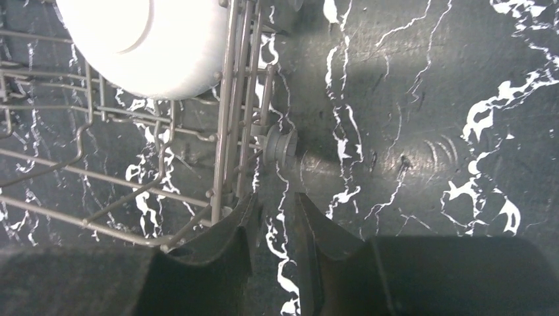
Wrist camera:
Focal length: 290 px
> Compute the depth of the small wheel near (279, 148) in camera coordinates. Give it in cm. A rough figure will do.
21 centimeters, roughly.
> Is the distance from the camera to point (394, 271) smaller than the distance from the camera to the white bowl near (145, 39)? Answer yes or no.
yes
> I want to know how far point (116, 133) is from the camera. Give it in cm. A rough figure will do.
Point (116, 133) sits about 26 centimeters away.
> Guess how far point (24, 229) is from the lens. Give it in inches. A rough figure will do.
I'd say 13 inches.
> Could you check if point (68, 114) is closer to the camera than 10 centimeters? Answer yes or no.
no
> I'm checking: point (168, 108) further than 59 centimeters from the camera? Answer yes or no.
no
